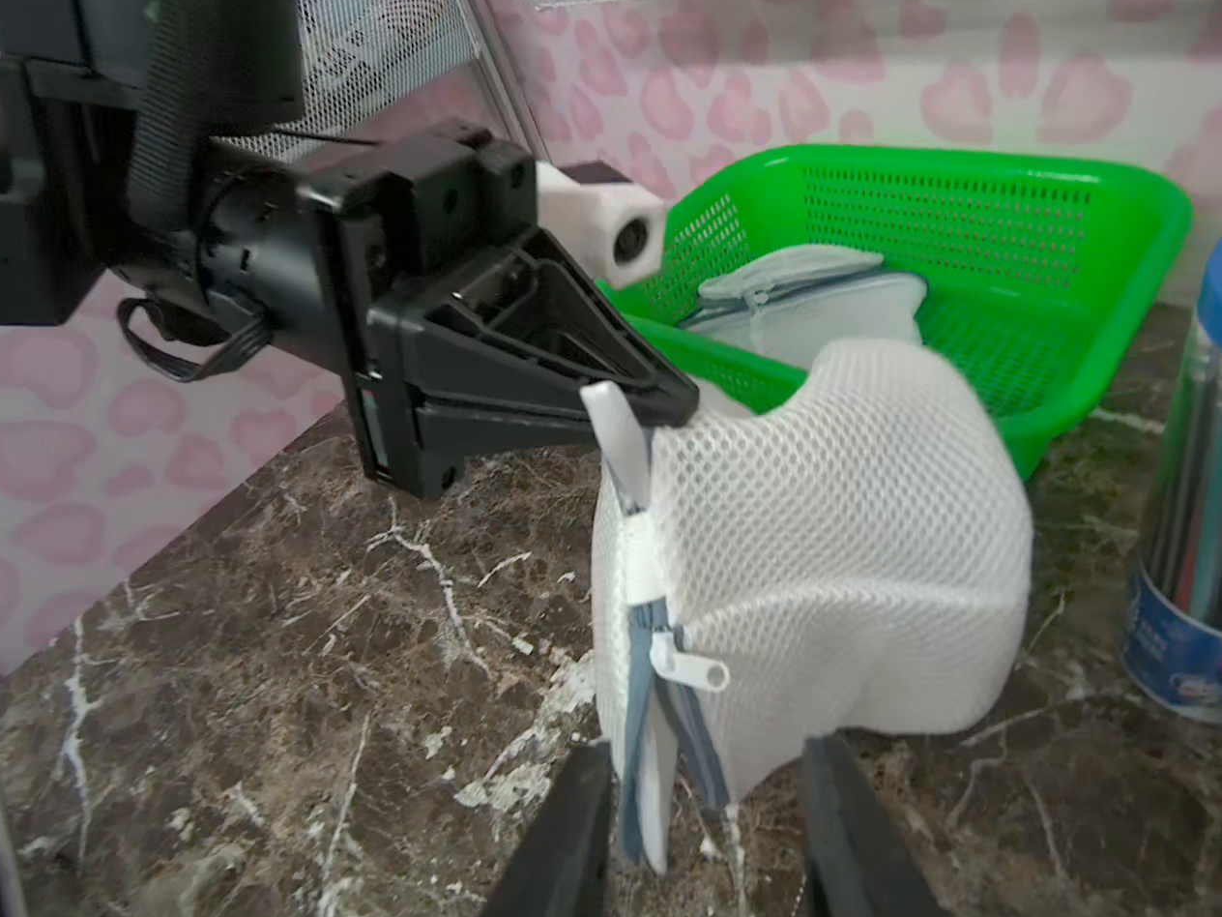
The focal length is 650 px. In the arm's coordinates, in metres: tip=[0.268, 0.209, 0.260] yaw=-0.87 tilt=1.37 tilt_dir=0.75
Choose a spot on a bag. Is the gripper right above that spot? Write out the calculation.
Bag: at (831, 548)
Spot straight below the gripper: below the picture
Offset right in the picture ≈ 0.025 m
Offset up in the picture ≈ 0.079 m
Picture right, in the arm's axes = (cos(yaw), sin(yaw)) = (cos(-0.87), sin(-0.87)) = (0.645, -0.764)
Picture up, in the arm's axes = (-sin(yaw), cos(yaw)) = (0.764, 0.645)
Move = offset right · picture right + offset up · picture up = 0.025 · (0.645, -0.764) + 0.079 · (0.764, 0.645) = (0.076, 0.032) m
Goal = tip + move = (0.268, 0.209) + (0.076, 0.032) = (0.344, 0.241) m
Length of the move = √(0.076² + 0.032²) = 0.082 m
Lined up (within 0.02 m)? 0.082 ≥ 0.02, so no
